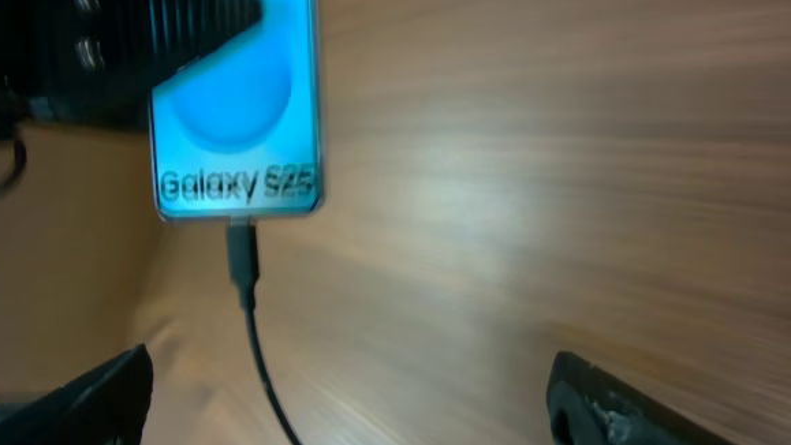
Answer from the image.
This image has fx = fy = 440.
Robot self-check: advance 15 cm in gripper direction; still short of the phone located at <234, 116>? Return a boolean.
false
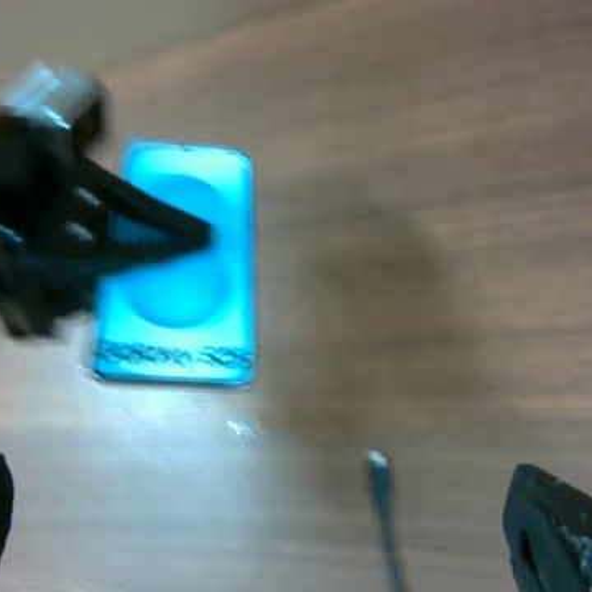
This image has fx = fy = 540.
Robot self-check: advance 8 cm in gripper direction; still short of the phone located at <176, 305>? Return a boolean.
true
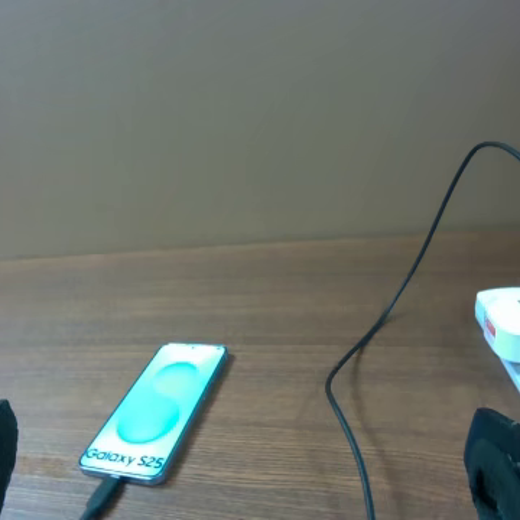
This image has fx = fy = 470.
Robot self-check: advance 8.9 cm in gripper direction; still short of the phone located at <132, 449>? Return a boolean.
true
